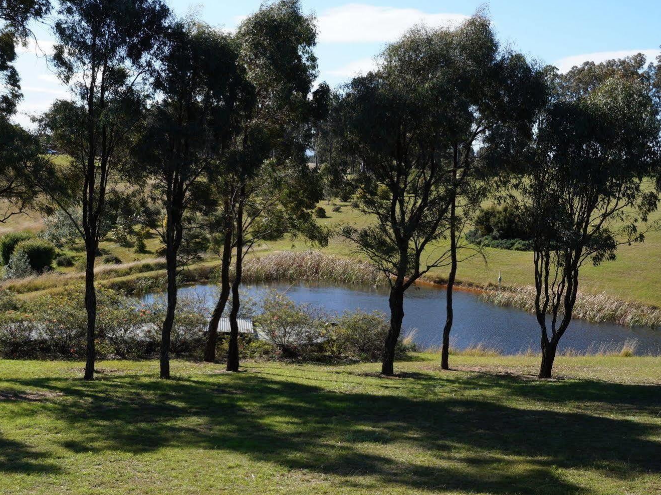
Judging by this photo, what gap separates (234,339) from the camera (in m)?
20.9

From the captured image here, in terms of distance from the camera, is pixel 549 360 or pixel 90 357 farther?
pixel 549 360

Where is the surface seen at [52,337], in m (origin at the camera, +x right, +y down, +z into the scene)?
(-10.12, 3.28, 24.48)

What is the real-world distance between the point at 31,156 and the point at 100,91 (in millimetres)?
2793

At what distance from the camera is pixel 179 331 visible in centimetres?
2659

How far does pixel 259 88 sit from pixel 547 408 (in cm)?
1184

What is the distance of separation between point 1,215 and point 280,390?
56.4 meters

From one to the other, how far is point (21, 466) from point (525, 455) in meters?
7.70

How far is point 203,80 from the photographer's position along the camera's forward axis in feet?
58.1

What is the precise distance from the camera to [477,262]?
176 feet

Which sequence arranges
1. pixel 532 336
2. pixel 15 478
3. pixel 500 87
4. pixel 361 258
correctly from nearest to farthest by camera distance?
pixel 15 478, pixel 500 87, pixel 532 336, pixel 361 258

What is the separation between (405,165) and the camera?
20.6 m

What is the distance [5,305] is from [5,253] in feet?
80.2

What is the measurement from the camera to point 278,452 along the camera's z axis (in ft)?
36.4

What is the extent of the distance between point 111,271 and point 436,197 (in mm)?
32092

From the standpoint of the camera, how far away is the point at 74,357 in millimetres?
24628

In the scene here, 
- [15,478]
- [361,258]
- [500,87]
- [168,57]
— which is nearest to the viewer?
[15,478]

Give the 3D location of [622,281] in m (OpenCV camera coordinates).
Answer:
(18.64, 2.18, 44.85)

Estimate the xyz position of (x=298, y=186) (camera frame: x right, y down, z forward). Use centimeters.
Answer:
(-99, -190, 2129)

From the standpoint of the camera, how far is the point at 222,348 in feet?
90.0

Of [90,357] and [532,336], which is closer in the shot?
[90,357]

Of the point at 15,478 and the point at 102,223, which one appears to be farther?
the point at 102,223

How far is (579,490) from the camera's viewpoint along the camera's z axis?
9.38 meters
